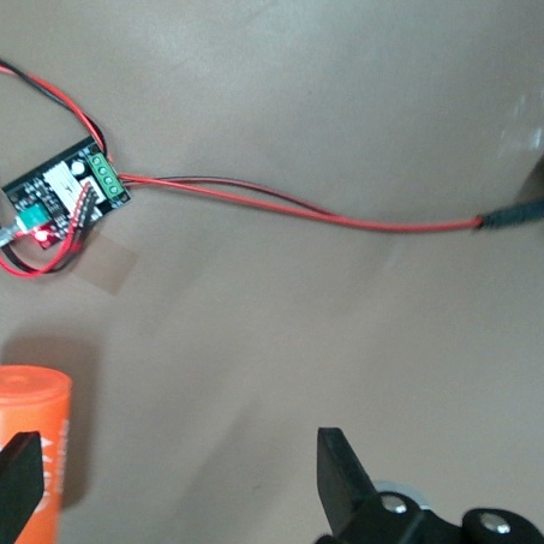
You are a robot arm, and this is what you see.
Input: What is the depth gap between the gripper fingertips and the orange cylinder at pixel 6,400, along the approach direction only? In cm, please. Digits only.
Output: 2.6
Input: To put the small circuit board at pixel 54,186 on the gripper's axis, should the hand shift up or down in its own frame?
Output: up
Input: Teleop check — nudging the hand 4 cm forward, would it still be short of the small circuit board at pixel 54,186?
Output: Yes
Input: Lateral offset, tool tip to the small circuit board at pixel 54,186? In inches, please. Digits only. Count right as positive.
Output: -2.5
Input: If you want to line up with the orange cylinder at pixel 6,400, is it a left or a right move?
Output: left
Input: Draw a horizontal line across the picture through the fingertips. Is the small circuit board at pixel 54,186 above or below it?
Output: Above
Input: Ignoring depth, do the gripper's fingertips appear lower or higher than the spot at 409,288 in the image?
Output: Lower
